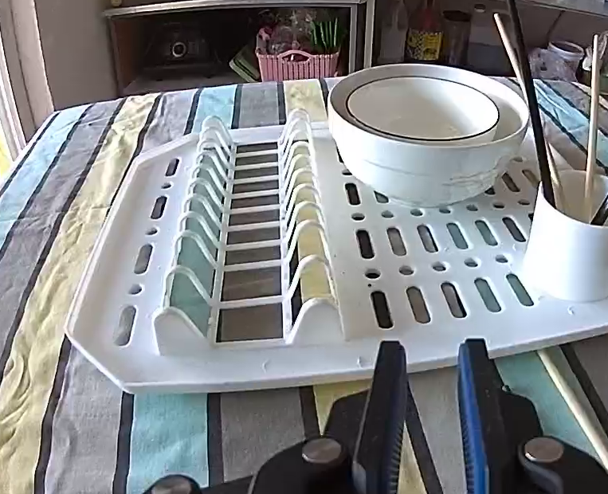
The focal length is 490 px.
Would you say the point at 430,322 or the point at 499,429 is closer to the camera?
the point at 499,429

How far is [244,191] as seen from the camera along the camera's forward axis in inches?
15.90

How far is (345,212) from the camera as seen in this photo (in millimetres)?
372

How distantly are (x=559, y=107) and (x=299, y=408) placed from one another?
1.618 ft

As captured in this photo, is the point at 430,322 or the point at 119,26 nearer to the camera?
the point at 430,322

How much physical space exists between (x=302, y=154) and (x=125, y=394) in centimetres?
25.0

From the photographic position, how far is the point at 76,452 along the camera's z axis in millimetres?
233

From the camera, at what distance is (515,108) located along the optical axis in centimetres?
34.7

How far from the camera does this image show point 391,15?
4.593 feet

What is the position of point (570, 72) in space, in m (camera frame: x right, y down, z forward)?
(0.838, -0.576, 1.345)

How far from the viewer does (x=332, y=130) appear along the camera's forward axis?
349 millimetres

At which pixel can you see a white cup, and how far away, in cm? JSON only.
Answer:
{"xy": [584, 243], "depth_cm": 24.7}

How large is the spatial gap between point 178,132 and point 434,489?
1.401 ft

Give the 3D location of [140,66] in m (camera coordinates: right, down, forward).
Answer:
(-0.534, -0.540, 1.401)

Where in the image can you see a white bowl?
[429,135]

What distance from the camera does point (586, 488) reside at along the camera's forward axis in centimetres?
6.0

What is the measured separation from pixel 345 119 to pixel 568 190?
162 millimetres

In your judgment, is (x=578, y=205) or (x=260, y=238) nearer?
(x=578, y=205)

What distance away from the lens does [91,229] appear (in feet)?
1.26

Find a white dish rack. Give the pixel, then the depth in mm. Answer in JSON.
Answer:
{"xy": [277, 311], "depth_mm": 296}
